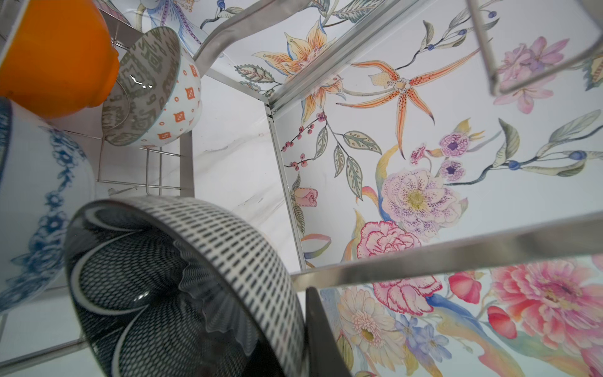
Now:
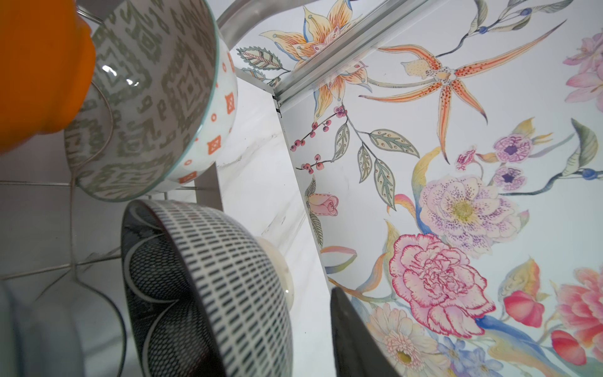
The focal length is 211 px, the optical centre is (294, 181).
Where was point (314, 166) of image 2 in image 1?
[299, 164]
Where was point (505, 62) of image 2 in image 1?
[447, 73]
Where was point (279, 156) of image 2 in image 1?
[262, 150]
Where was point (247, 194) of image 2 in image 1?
[229, 175]
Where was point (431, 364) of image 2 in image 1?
[390, 341]
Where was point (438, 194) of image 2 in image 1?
[396, 185]
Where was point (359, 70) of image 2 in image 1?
[336, 82]
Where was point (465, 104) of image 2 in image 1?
[417, 108]
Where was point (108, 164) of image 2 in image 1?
[124, 132]
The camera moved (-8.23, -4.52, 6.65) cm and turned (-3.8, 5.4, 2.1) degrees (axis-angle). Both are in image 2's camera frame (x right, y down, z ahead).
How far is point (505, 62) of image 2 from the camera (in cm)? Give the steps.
Match in image 1: (447, 73)
Lens distortion: small, but non-square pixels can throw off triangulation
Depth ≈ 30.0 cm
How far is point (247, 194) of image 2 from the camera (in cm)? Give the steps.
Match in image 1: (229, 175)
Lens distortion: small
With the camera's turn undone = (229, 175) rotated by (3.8, -5.4, -2.1) degrees = (206, 163)
Disparity in x = 206 − 247 = -41 px
Pixels from centre = 206 − 294 = -88 px
Depth = (focal length × move right − pixels from centre × move ahead) / disparity = (211 × (-8.23) − (-88) × 6.65) / (-41) = (-1736.53 − (-585.2)) / (-41) = -1151.33 / (-41) = 28.1 cm
